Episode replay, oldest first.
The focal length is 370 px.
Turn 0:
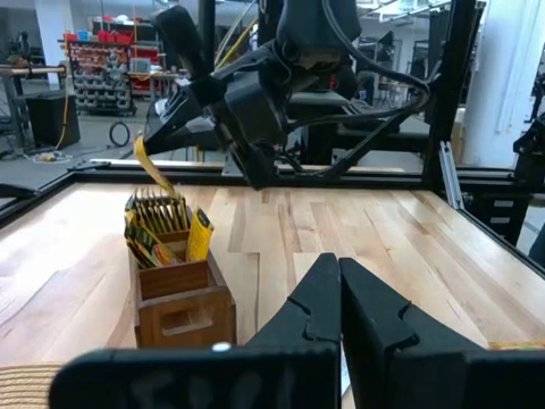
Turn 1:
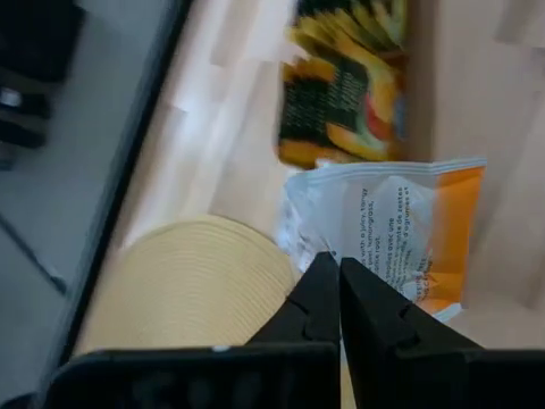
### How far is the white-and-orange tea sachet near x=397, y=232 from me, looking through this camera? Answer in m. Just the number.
0.117

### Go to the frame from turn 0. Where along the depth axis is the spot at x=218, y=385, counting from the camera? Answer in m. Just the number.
0.037

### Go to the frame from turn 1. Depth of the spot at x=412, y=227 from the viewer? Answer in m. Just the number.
0.118

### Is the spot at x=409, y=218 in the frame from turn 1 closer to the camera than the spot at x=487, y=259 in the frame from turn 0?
Yes.

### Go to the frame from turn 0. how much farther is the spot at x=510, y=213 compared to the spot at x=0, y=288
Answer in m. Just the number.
0.653

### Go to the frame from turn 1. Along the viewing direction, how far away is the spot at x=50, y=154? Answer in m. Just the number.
2.320

